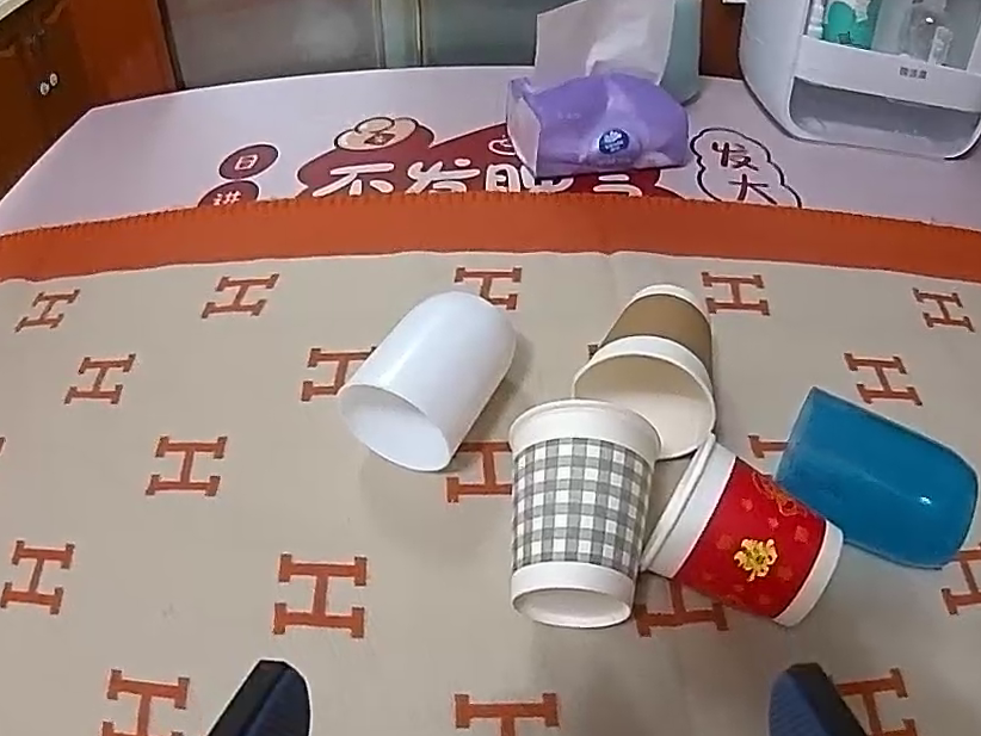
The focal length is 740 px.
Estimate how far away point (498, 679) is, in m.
0.333
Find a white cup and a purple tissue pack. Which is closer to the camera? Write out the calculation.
White cup: at (431, 396), depth ≈ 36.8 cm
Purple tissue pack: at (598, 119), depth ≈ 56.6 cm
Depths: 36.8 < 56.6
Closer to the camera: white cup
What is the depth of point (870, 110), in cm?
65.4
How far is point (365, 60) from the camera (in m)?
0.784
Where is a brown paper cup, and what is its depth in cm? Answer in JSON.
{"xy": [658, 364], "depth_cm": 36.7}
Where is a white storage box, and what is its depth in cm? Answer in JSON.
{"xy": [884, 42], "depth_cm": 59.3}
